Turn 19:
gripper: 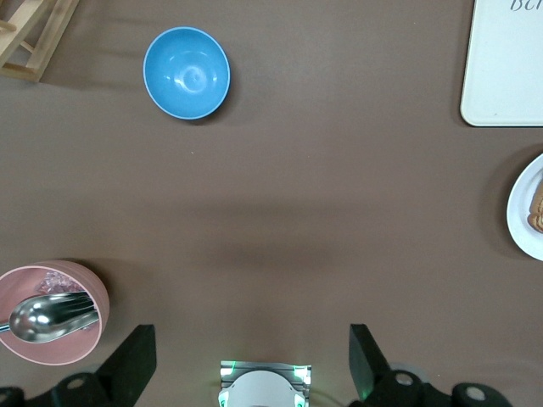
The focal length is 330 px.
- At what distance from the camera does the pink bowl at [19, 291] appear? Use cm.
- 60.0 centimeters
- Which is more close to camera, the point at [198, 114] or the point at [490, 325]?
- The point at [198, 114]
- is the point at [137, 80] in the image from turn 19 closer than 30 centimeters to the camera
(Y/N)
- N
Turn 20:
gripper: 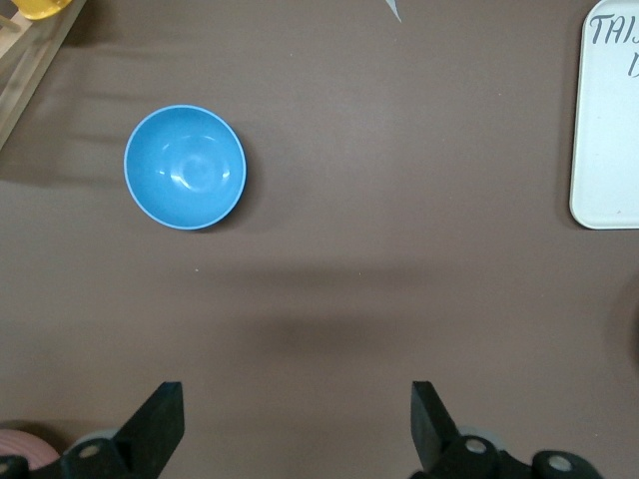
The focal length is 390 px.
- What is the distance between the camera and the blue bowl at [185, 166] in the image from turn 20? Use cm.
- 45.6 centimeters
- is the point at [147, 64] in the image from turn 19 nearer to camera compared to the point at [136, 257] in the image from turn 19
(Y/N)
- Y
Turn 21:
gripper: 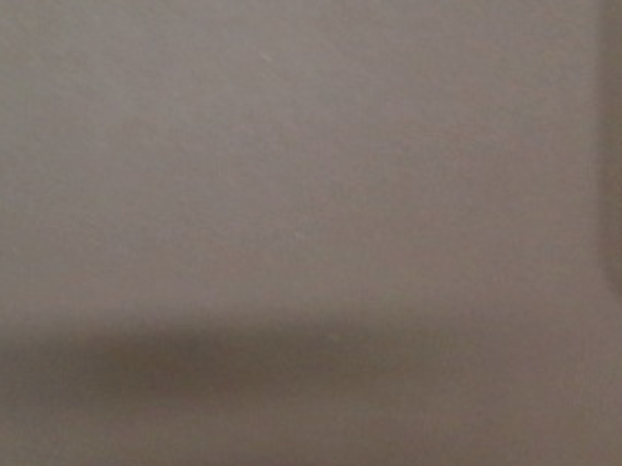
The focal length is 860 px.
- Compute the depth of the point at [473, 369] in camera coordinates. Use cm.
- 35.6 centimeters
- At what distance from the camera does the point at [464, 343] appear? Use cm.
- 35.5 centimeters
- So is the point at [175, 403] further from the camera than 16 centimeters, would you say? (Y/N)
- Y
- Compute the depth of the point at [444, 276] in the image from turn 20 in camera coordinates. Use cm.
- 48.6 centimeters
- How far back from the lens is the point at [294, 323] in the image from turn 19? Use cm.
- 66.9 centimeters
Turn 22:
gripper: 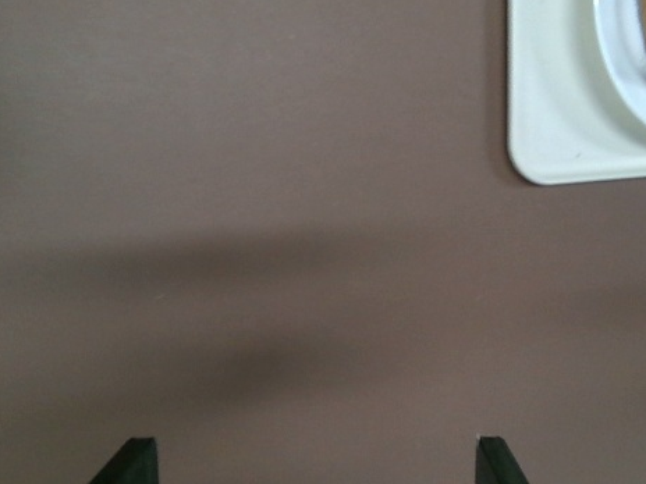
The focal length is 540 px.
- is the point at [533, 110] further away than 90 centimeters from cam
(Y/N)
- N
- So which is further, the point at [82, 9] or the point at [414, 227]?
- The point at [414, 227]
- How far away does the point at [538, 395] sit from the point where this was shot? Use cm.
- 44.4 centimeters
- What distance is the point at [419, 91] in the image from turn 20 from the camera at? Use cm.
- 45.4 centimeters
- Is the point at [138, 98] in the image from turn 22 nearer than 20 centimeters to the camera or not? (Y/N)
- N
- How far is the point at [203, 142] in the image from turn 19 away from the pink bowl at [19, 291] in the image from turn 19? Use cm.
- 43.8 centimeters
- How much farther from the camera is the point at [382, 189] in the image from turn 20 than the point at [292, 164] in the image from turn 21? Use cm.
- 13.1 centimeters
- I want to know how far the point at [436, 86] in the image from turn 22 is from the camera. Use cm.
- 37.8 centimeters
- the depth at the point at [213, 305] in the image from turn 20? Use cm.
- 49.4 centimeters
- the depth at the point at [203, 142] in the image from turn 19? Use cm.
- 57.7 centimeters
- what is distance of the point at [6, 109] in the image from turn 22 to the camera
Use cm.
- 32.2 centimeters
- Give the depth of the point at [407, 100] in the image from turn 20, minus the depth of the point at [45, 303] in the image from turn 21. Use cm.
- 12.7 centimeters
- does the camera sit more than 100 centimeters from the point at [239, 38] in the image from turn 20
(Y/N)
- N
